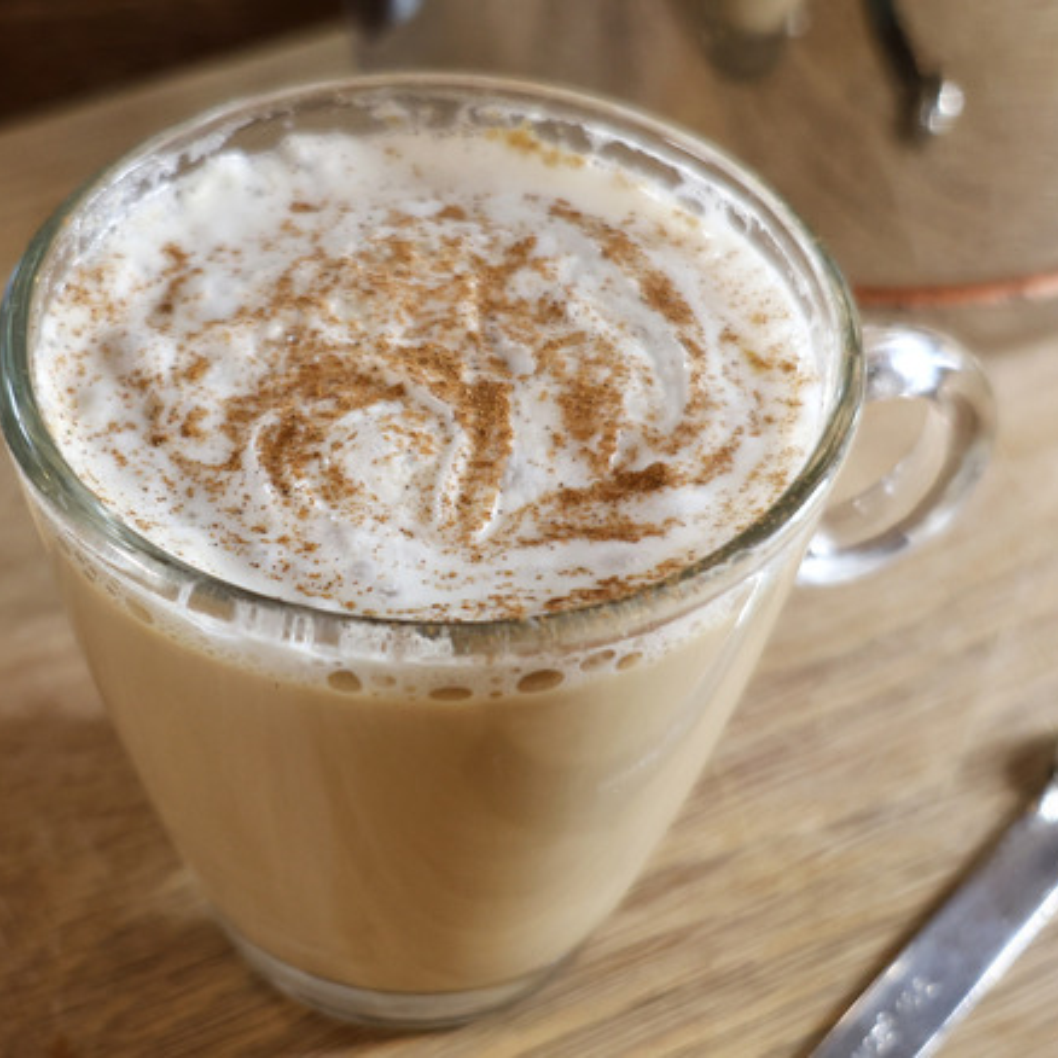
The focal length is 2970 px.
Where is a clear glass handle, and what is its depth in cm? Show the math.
Pixel: (919, 467)
Edge pixels: (856, 578), (957, 344)
Apparent size = sqrt((957 - 856)**2 + (578 - 344)**2) = 255 px
Real size ~ 3.0 cm
Distance = focal length * real size / apparent size = 2970 * 3.0 / 255 = 34.9 cm
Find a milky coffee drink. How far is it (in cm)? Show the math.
Pixel: (423, 527)
Edge pixels: (394, 1020), (438, 129)
Apparent size = sqrt((438 - 394)**2 + (1020 - 129)**2) = 892 px
Real size ~ 9.5 cm
Distance = focal length * real size / apparent size = 2970 * 9.5 / 892 = 31.6 cm
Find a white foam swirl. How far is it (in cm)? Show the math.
Pixel: (426, 373)
Edge pixels: (35, 358), (817, 387)
Apparent size = sqrt((817 - 35)**2 + (387 - 358)**2) = 783 px
Real size ~ 8.4 cm
Distance = focal length * real size / apparent size = 2970 * 8.4 / 783 = 31.9 cm
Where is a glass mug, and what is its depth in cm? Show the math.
Pixel: (450, 728)
Edge pixels: (218, 916), (791, 221)
Apparent size = sqrt((791 - 218)**2 + (916 - 221)**2) = 901 px
Real size ~ 9.6 cm
Distance = focal length * real size / apparent size = 2970 * 9.6 / 901 = 31.6 cm
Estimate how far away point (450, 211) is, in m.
0.343
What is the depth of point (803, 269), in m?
0.325
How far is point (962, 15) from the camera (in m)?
0.370
